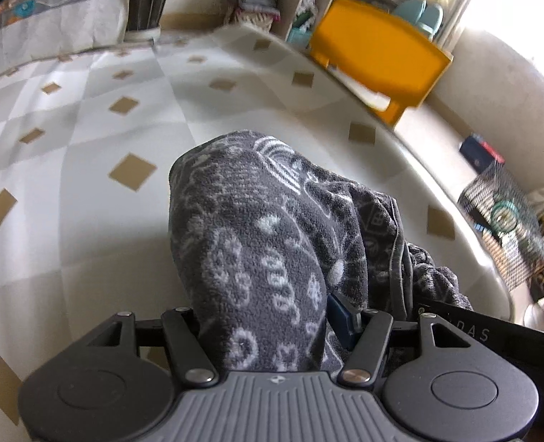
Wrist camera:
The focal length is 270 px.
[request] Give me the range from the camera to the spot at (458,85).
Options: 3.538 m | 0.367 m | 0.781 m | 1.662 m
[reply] 1.662 m
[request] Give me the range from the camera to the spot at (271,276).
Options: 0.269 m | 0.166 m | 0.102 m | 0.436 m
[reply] 0.102 m
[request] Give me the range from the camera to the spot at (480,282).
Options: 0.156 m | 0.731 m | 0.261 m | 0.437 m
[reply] 0.261 m
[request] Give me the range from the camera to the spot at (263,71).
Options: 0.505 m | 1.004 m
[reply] 0.505 m
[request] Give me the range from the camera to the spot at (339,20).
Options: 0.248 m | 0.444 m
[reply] 0.444 m
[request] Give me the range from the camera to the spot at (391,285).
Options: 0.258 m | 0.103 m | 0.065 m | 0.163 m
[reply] 0.163 m
